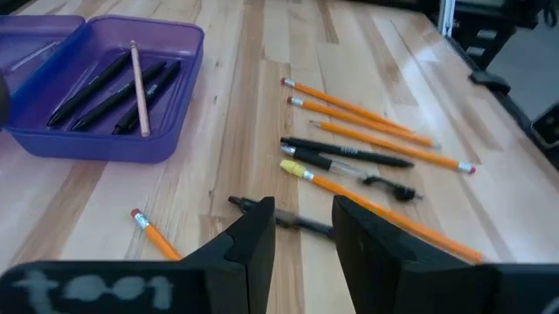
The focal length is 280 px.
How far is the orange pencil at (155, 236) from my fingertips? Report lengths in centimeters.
Measured from the fingertips, the orange pencil at (155, 236) is 14.7 centimeters away.
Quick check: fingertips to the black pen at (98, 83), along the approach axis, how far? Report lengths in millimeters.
Counting only the direction the gripper points, the black pen at (98, 83) is ahead of the jaw tips by 221 millimeters.
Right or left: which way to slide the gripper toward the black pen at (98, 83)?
Compared with the jaws, the black pen at (98, 83) is off to the left.
